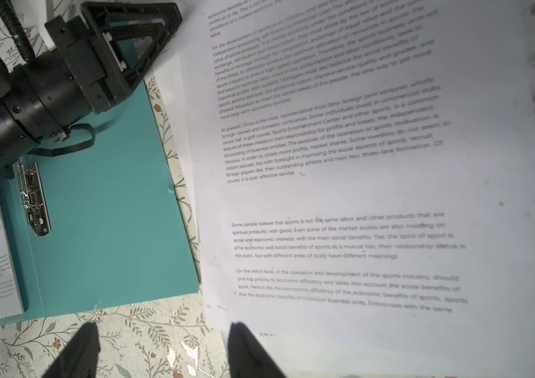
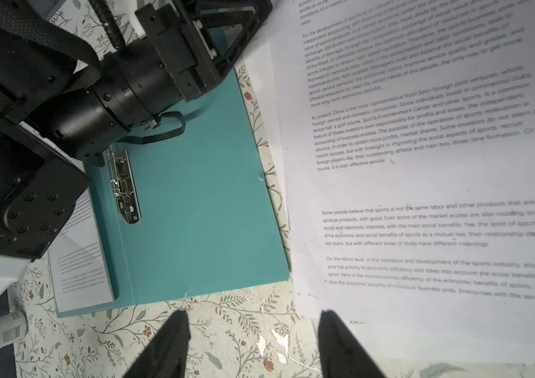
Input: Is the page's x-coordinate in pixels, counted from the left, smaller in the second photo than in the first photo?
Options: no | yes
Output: no
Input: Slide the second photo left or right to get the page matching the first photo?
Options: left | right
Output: left
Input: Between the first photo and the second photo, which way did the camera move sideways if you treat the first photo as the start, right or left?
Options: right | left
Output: left
